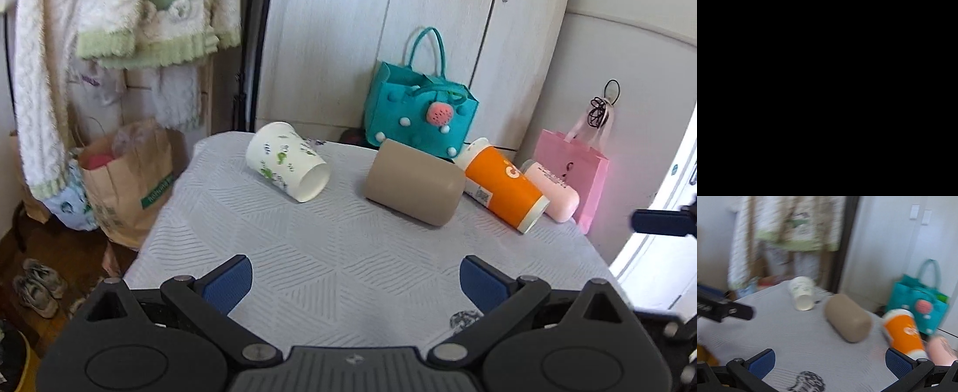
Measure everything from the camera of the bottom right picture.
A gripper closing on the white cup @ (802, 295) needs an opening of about 2.6 in.
